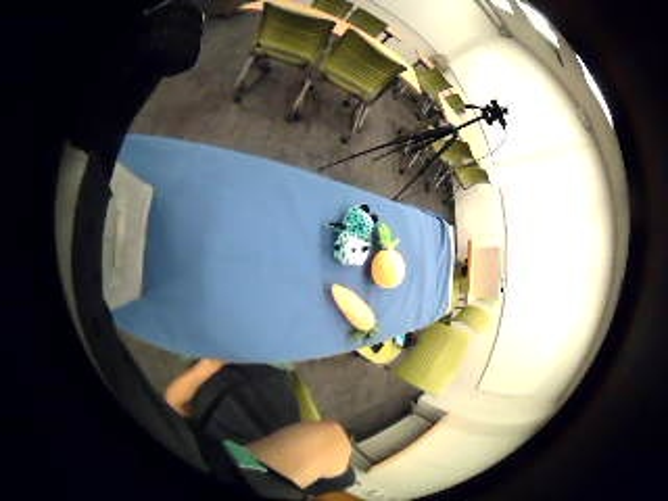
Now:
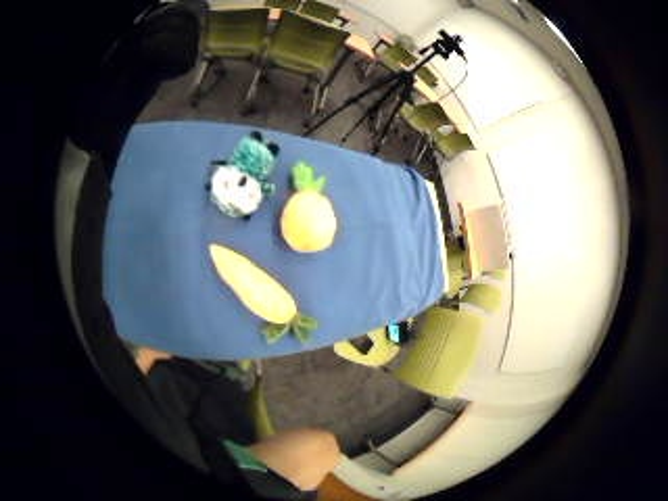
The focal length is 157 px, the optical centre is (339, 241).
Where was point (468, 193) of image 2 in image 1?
[476, 223]
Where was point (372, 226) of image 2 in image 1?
[412, 267]
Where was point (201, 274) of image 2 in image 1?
[320, 302]
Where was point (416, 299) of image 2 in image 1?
[429, 317]
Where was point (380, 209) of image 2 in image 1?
[418, 254]
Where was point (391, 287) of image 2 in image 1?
[416, 308]
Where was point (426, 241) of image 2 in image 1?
[441, 276]
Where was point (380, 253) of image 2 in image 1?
[414, 286]
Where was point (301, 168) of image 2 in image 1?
[384, 228]
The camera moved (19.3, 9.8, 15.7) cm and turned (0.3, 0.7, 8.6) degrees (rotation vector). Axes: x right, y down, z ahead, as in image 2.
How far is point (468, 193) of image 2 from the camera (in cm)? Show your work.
Same point in image 1: (476, 223)
Lens distortion: too large to triangulate
Depth ≈ 212.0 cm
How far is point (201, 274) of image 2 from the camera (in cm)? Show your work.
Same point in image 1: (320, 302)
Lens distortion: too large to triangulate
Depth ≈ 19.4 cm
